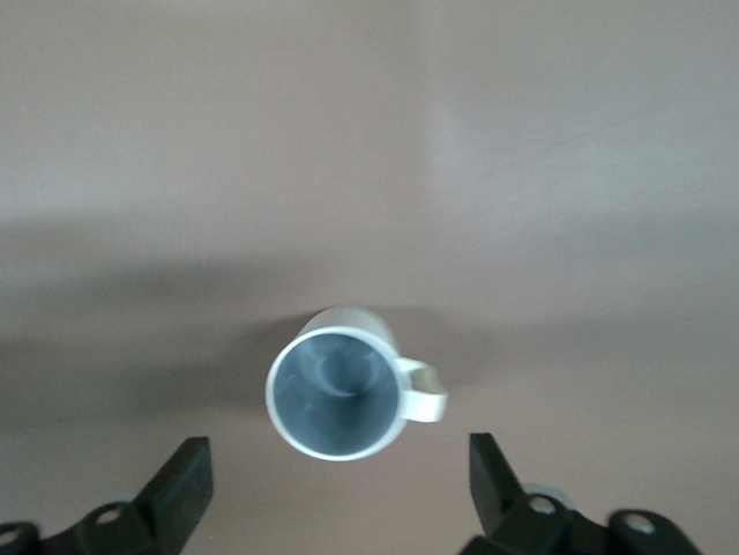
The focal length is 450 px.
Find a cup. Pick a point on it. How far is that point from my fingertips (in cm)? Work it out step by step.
Where the fingertips would meet: pixel (342, 442), depth ≈ 16.4 cm
Cup: pixel (344, 393), depth ≈ 33.7 cm
Forward = object depth − fingertip depth = 33.7 − 16.4 = 17.3 cm
Right of the fingertips ≈ -1.0 cm
Down from the fingertips ≈ 2.6 cm
Total distance = √(forward² + right² + down²) = √(17.3² + (-1.0)² + 2.6²) = 17.5 cm
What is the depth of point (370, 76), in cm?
32.4
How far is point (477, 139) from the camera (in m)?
0.330
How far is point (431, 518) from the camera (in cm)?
36.9
